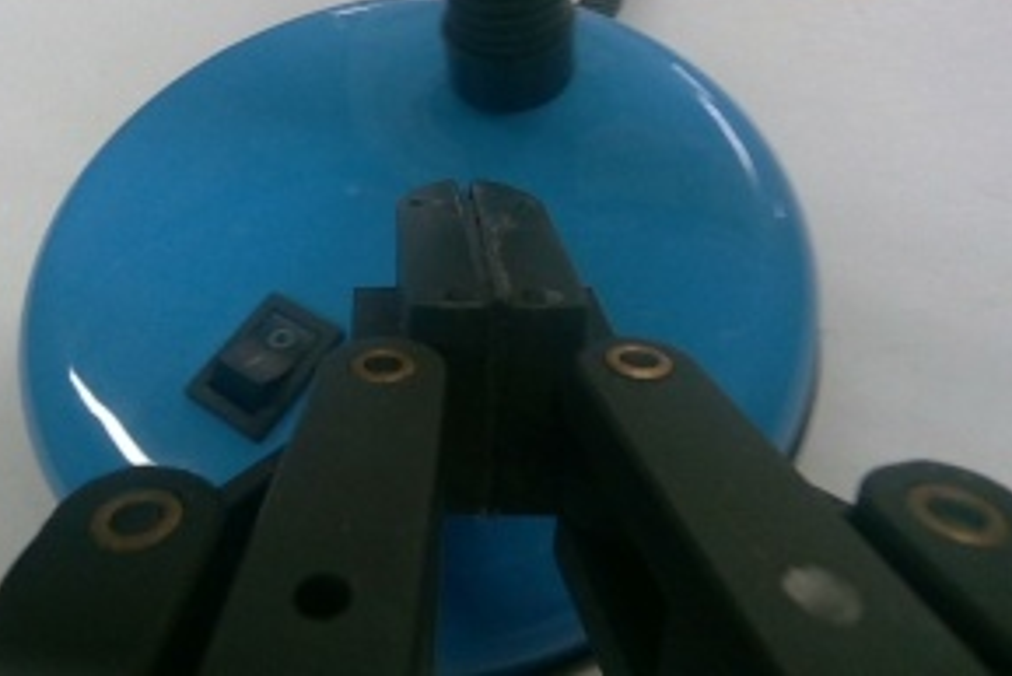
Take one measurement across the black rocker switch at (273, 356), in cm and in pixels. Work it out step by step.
Real span: about 2.0 cm
Opposite edges: (221, 418), (309, 315)
Apparent span = sqrt((309 - 221)^2 + (418 - 315)^2) = 135 px
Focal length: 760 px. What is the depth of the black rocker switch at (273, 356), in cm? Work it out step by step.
Depth = focal length * real span / apparent span = 760 * 2.0 / 135 = 11.3 cm
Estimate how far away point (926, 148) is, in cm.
15.3
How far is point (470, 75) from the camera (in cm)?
13.6
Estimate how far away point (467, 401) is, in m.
0.08
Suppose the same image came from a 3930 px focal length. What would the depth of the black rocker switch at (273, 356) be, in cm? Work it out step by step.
Depth = focal length * real span / apparent span = 3930 * 2.0 / 135 = 58.2 cm
